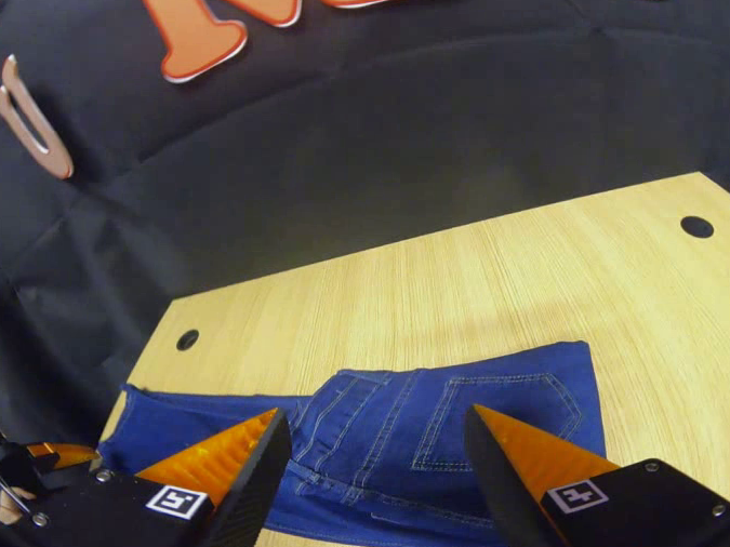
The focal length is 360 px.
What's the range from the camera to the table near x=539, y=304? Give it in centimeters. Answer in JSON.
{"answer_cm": 37.9}
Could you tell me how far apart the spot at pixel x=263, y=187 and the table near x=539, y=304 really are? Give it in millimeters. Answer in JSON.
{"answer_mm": 408}
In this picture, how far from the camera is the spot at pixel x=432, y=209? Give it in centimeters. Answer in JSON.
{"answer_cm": 49.2}
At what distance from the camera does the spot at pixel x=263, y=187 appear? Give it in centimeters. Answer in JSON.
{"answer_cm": 46.5}
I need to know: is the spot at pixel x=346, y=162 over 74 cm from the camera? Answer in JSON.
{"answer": false}
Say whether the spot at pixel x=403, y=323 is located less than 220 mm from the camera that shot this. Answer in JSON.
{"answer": false}
